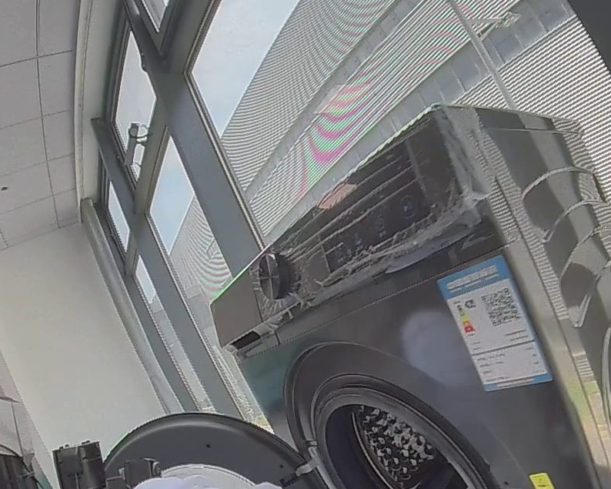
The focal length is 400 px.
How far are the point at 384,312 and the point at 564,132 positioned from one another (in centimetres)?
34.1

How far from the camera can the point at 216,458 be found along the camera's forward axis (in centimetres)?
62.2

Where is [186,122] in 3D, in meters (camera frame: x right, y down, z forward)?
(-0.559, -0.571, 1.904)

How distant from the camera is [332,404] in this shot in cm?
52.6

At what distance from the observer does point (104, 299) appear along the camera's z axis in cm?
429.6

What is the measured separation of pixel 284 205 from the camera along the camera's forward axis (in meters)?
1.519

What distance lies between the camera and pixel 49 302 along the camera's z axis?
4028 millimetres

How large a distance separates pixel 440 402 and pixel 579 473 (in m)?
0.154

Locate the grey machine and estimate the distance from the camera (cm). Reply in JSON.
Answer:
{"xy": [457, 391], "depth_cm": 34.0}

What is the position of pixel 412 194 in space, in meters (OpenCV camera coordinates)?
(0.085, -0.043, 0.325)

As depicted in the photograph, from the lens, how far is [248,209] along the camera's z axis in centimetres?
177.5

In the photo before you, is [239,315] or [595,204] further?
[239,315]

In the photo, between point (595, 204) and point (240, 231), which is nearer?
point (595, 204)

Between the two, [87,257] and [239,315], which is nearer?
[239,315]

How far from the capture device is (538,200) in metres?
0.331

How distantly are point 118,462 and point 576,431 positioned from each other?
70.4 centimetres

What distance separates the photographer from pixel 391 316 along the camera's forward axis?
0.385 metres

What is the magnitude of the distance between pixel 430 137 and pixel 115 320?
4.585 meters
